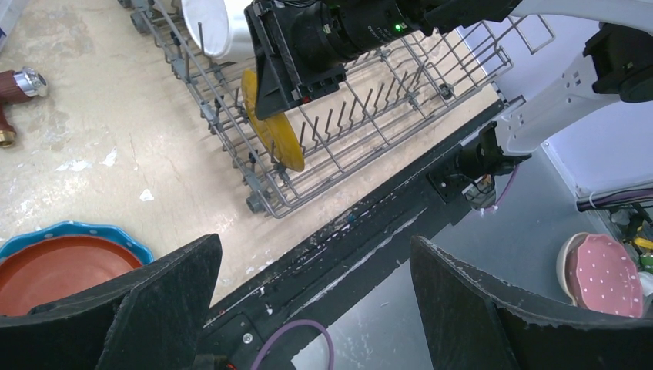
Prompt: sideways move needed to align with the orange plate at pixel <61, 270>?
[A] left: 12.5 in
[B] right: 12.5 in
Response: A

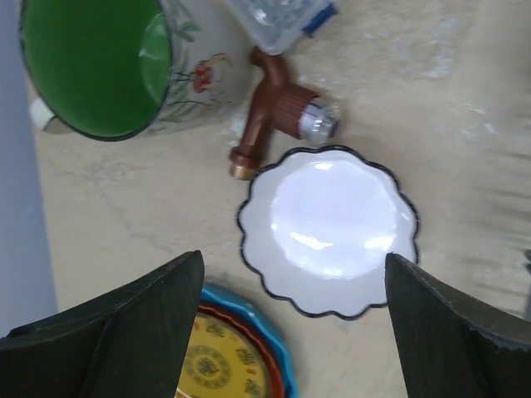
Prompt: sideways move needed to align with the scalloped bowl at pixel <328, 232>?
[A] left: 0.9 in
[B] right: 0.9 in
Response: B

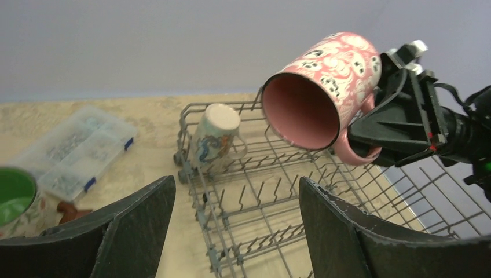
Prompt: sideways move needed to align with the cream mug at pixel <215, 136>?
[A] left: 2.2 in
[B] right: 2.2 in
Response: A

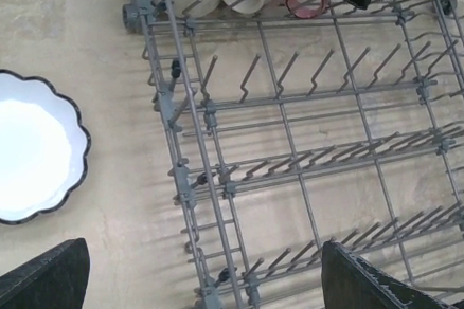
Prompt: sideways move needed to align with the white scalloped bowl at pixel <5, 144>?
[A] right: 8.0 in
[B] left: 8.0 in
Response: B

